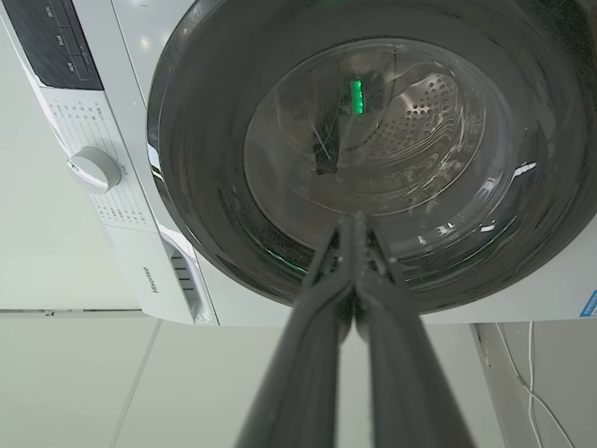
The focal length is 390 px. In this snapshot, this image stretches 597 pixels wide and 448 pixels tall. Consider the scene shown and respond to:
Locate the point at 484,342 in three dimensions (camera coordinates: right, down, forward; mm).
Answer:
(678, 436, 1389)

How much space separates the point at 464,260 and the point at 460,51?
0.278 meters

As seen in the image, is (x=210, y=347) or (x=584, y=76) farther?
(x=210, y=347)

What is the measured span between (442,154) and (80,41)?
41.8 centimetres

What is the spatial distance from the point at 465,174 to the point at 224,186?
0.941 ft

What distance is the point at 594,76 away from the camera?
0.318m

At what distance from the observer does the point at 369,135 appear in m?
0.454

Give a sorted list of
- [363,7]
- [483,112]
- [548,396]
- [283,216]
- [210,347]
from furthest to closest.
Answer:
[210,347] > [548,396] > [283,216] > [483,112] > [363,7]

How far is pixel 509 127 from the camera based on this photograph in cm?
37.8

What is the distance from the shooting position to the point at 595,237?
48.8 centimetres

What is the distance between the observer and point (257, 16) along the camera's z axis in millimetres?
308

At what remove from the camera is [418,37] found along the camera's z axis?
0.321 meters

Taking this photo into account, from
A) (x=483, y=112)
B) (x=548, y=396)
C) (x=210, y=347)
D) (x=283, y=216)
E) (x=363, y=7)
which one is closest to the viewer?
(x=363, y=7)

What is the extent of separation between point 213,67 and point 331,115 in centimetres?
14.8

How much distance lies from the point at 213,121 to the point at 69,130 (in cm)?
23.3

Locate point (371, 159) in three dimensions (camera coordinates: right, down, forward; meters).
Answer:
(0.089, -0.079, 0.475)

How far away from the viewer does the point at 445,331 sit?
4.818 ft

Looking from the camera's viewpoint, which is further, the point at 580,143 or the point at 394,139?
the point at 394,139

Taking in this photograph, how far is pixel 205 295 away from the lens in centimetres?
61.5

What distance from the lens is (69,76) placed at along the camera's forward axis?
460 millimetres

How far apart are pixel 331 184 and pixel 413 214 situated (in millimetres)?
121

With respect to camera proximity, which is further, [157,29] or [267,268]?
[267,268]

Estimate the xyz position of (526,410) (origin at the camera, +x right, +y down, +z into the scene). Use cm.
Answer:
(65.8, 54.3, 108.3)
